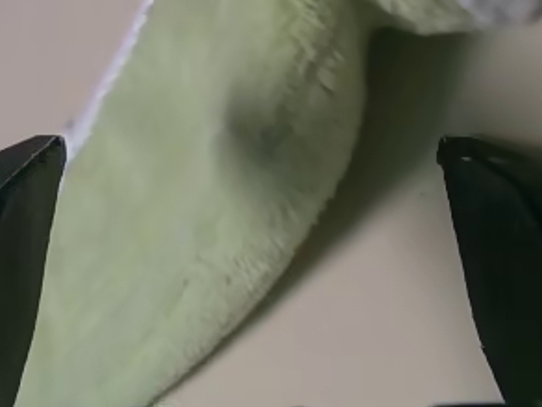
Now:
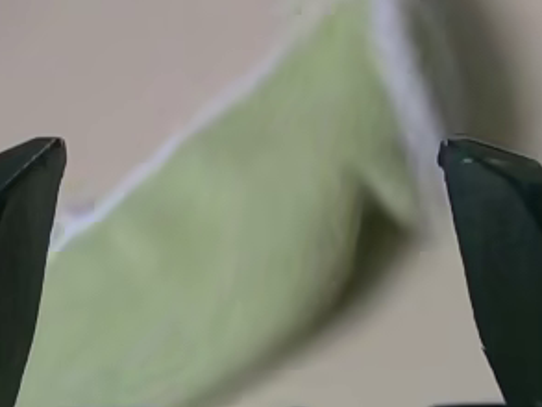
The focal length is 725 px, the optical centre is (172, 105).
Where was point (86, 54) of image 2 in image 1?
out of view
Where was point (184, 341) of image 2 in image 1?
[185, 264]
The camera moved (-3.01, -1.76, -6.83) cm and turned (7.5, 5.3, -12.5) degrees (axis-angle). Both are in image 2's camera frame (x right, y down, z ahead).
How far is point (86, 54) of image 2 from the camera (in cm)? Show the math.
In image 1: out of view, so can't triangulate
Depth ≈ 50.0 cm
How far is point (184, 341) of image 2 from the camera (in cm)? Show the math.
In image 1: (185, 264)
Lens distortion: small
With the camera's turn undone = (185, 264) rotated by (-7.5, -5.3, 12.5) degrees = (71, 359)
Shift in x = 71 - 184 = -113 px
Pixels from centre = 71 - 172 = -101 px
Depth = (focal length × move right - pixels from centre × move ahead) / shift = (725 × (-3.01) - (-101) × (-6.83)) / (-113) = (-2182.25 - 689.83) / (-113) = -2872.08 / (-113) = 25.4 cm
